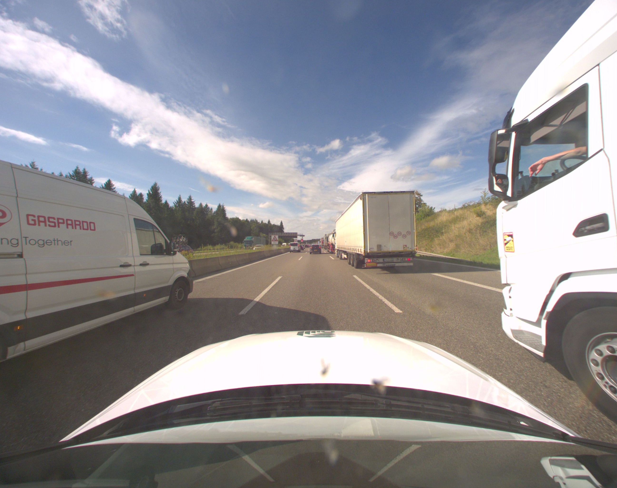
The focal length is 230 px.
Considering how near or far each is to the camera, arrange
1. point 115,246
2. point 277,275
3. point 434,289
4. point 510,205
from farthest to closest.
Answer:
point 277,275 → point 434,289 → point 115,246 → point 510,205

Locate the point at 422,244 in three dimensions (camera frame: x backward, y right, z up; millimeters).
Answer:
(-30698, 15427, -46)

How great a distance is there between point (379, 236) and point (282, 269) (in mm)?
6517

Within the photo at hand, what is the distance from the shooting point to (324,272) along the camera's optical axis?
1221 cm

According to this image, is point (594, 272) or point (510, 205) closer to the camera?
point (594, 272)

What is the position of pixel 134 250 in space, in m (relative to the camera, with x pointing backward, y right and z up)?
(-4.28, -3.16, -0.11)

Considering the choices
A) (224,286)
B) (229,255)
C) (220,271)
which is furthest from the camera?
(229,255)

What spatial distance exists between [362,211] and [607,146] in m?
9.31

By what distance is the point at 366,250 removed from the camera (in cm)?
1112

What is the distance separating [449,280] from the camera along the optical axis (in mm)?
8945

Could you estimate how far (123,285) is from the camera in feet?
13.4

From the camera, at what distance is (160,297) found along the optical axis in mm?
5057

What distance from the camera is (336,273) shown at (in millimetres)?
11728

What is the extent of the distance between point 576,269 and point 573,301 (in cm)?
48

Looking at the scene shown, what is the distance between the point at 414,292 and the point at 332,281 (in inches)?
129

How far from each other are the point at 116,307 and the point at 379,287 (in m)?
6.85

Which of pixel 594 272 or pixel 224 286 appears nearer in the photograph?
pixel 594 272

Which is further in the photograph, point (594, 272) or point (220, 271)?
point (220, 271)

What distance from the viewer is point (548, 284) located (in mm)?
2381

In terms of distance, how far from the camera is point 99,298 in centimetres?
368

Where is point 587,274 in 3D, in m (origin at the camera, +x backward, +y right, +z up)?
(-2.05, 2.54, -0.28)

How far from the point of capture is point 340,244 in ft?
69.3

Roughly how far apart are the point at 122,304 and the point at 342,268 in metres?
11.6
